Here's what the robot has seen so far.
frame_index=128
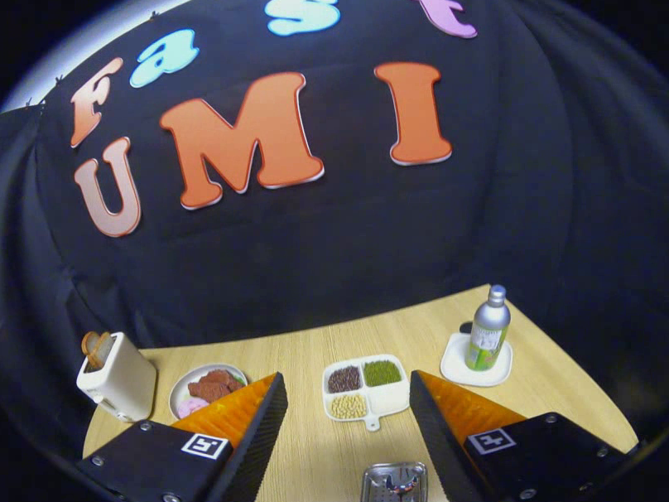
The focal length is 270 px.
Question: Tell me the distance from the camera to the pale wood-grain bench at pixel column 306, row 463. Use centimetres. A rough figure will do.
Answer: 29 cm

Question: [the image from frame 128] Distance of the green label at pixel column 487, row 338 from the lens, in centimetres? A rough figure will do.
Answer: 36 cm

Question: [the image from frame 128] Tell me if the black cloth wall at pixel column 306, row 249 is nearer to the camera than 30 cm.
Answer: no

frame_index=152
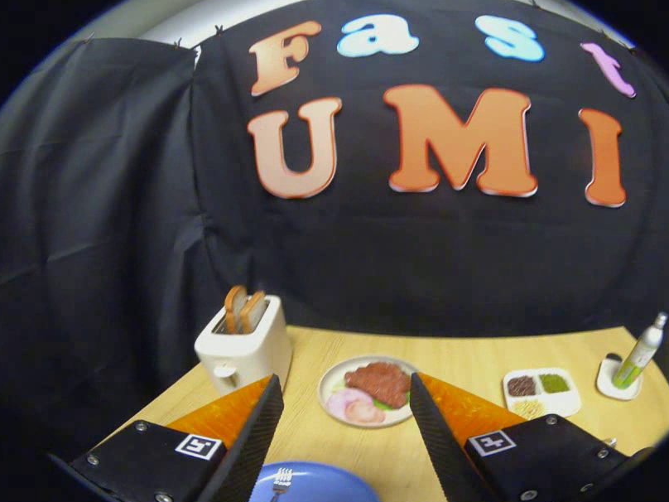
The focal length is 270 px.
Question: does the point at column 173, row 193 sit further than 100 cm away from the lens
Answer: no

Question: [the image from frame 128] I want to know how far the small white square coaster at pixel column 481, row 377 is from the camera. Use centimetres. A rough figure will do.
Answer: 39 cm

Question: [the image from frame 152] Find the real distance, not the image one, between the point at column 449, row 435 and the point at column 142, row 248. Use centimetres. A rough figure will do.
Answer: 90 cm

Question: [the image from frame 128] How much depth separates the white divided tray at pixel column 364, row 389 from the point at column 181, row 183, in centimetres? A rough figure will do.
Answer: 15 cm

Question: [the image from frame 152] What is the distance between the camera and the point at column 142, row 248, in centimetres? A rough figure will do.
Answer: 69 cm

